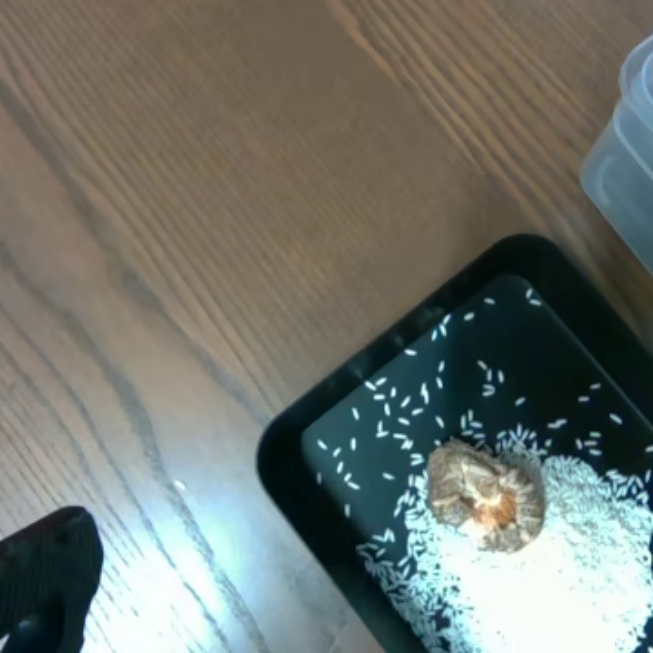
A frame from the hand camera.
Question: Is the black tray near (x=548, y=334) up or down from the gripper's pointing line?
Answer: down

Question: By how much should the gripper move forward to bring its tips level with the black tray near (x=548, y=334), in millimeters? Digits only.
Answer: 223

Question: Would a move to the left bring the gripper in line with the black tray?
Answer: No.

